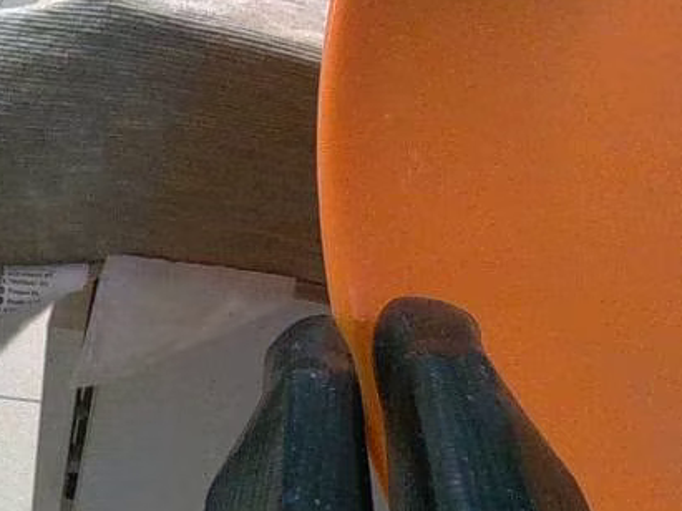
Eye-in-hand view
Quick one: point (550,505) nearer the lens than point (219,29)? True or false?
true
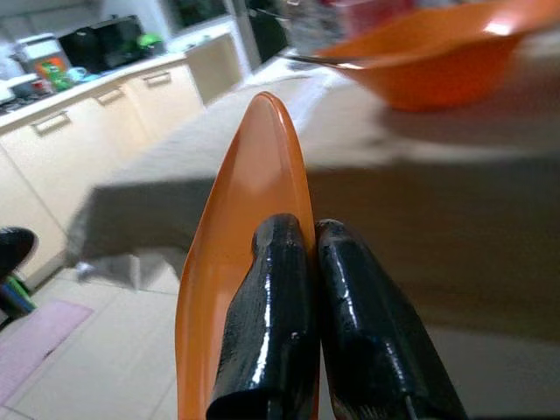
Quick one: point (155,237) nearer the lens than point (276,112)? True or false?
false
